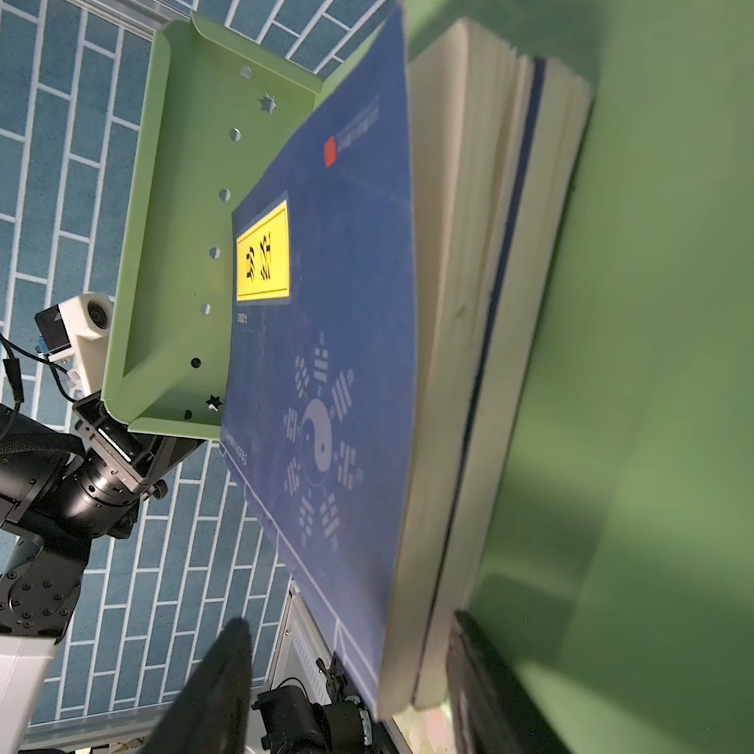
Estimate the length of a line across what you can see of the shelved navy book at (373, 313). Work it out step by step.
Physical span ≈ 13.3 cm
Opposite edges: (304, 601), (439, 40)
Span in the image = √((439 − 304)² + (601 − 40)²) = 577 px
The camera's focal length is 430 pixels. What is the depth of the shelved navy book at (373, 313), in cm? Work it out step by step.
Distance = focal length × physical span ÷ span in the image = 430 × 13.3 ÷ 577 = 9.9 cm
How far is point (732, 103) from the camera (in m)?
0.066
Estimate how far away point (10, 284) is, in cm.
55.7
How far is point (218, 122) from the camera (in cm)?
23.2
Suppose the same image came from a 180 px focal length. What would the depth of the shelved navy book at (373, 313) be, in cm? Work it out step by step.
Distance = focal length × physical span ÷ span in the image = 180 × 13.3 ÷ 577 = 4.1 cm
